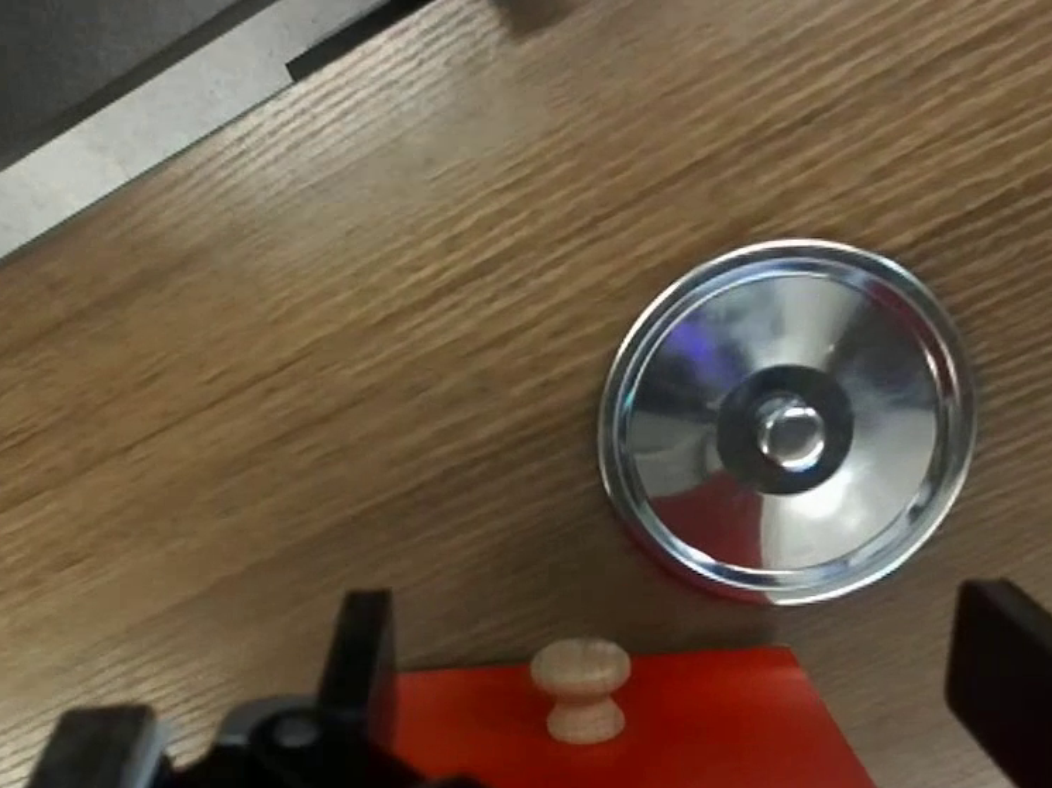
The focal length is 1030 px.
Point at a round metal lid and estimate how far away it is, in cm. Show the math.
Pixel: (789, 427)
Edge pixels: (679, 567), (902, 269)
Size in pixels = √((902 − 679)² + (567 − 269)²) = 372 px
True size ≈ 9.2 cm
Distance = focal length × true size / size in pixels = 1030 × 9.2 / 372 = 25.5 cm
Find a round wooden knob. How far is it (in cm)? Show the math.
Pixel: (581, 664)
Edge pixels: (580, 639), (580, 743)
Size in pixels = 743 − 639 = 104 px
True size ≈ 2.5 cm
Distance = focal length × true size / size in pixels = 1030 × 2.5 / 104 = 24.8 cm
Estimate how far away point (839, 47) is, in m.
0.24
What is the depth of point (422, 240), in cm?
26.4
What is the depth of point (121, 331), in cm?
28.0
